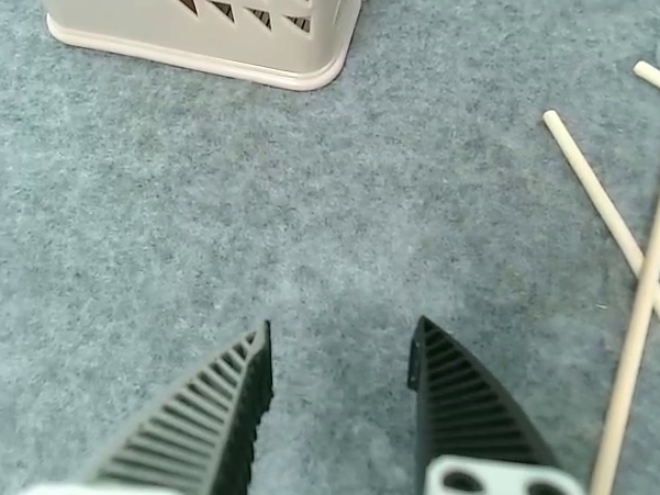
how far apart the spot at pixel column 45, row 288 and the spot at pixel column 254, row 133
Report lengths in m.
0.11 m or so.
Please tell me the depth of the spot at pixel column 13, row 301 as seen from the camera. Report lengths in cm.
Depth: 19 cm.
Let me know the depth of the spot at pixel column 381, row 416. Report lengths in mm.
Roughly 174 mm from the viewpoint.
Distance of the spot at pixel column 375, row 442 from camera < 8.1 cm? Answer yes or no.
no
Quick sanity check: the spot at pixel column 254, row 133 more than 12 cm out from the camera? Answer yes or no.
yes
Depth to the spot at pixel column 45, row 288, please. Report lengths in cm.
Its depth is about 19 cm.
